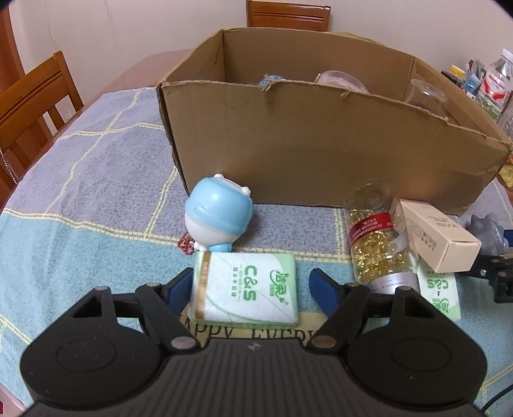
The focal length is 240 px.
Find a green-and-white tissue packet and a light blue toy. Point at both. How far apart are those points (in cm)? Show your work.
Green-and-white tissue packet: pixel (243, 290), depth ≈ 13.1 cm
Light blue toy: pixel (218, 206), depth ≈ 14.8 cm
Gap across the image ≈ 5.1 cm
Depth gap = 14.8 - 13.1 = 1.7 cm
Distance = sqrt(gap across the image^2 + depth gap^2) = sqrt(5.1^2 + 1.7^2) = 5.4 cm
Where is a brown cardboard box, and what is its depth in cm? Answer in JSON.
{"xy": [303, 142], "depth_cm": 13.7}
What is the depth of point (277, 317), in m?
0.124
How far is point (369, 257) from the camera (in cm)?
13.3
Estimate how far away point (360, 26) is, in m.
0.800
